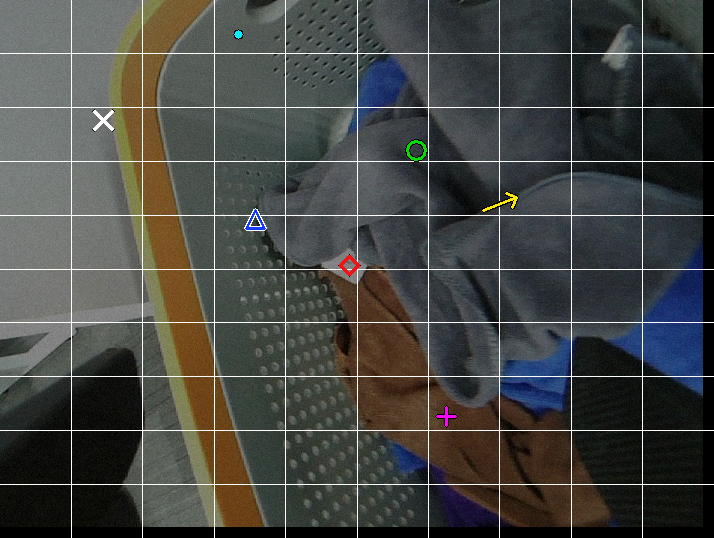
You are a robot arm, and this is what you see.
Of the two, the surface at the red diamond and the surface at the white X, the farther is the surface at the white X.
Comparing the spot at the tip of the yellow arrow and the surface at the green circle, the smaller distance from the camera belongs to the spot at the tip of the yellow arrow.
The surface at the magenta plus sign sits 13.1 in from the camera.
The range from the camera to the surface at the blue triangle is 13.8 in.
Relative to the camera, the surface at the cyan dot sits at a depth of 12.6 in.
